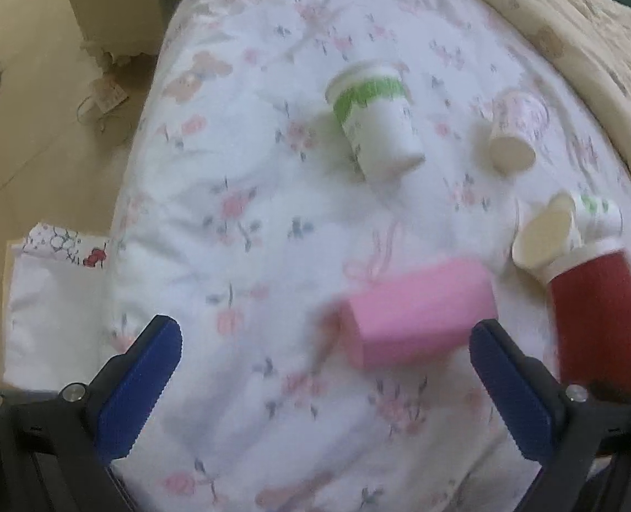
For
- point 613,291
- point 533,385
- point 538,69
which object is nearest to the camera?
point 533,385

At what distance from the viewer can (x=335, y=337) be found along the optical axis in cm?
23.0

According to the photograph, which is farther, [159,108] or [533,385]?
[159,108]

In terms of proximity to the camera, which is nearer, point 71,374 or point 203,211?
point 203,211

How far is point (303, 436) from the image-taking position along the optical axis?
0.200 metres

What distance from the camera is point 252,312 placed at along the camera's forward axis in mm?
218

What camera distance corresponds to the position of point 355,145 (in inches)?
9.80

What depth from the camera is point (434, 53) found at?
346 millimetres

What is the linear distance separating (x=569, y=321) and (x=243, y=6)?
1.328ft

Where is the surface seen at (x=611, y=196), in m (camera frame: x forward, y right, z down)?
(0.334, 0.412, -0.070)

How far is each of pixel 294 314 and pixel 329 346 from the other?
33 mm

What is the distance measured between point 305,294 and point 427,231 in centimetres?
11.8

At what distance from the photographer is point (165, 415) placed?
7.06 inches

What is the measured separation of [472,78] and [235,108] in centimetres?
29.8

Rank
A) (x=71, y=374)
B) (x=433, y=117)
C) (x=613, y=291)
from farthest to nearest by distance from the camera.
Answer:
(x=71, y=374)
(x=433, y=117)
(x=613, y=291)

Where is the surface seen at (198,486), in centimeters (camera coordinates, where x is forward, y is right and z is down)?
(16.6, -7.3, 14.5)

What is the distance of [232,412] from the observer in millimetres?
193

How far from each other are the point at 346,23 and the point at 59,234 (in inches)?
22.75

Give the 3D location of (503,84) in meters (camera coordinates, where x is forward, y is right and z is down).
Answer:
(0.363, 0.255, -0.226)

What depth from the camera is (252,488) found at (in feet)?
0.580

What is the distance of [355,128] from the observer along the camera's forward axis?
24.3cm

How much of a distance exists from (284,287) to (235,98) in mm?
159

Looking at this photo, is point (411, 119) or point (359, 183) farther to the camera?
point (359, 183)
